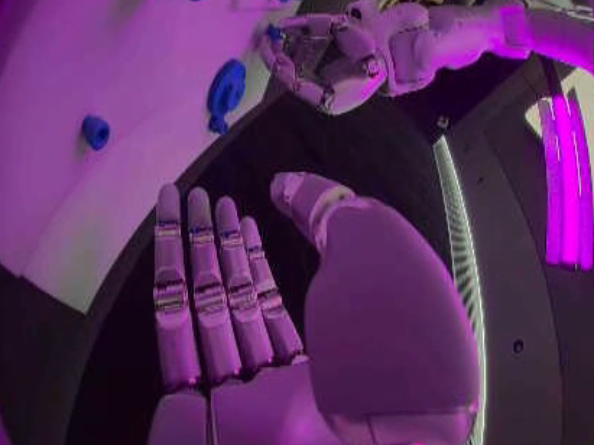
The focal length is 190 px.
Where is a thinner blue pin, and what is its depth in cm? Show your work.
Position in the image: (227, 90)
Edges: (209, 128), (239, 62)
Apparent size = sqrt((239 - 209)^2 + (128 - 62)^2) = 72 px
Physical size: about 7.6 cm
Depth = focal length * physical size / apparent size = 190 * 7.6 / 72 = 20.1 cm
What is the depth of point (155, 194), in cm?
17.4
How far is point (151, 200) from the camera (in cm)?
17.0
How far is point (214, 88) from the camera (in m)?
0.169
